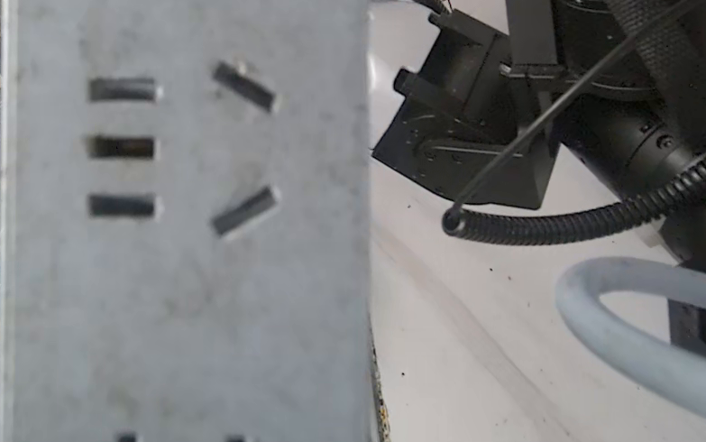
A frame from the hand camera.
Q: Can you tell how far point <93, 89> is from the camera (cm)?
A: 6.9 cm
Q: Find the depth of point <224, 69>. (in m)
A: 0.073 m
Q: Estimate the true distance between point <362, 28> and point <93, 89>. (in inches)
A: 1.4 in
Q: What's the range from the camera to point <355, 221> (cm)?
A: 8.2 cm
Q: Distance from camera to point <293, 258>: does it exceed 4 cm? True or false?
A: True
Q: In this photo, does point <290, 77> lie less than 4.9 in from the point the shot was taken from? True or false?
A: True
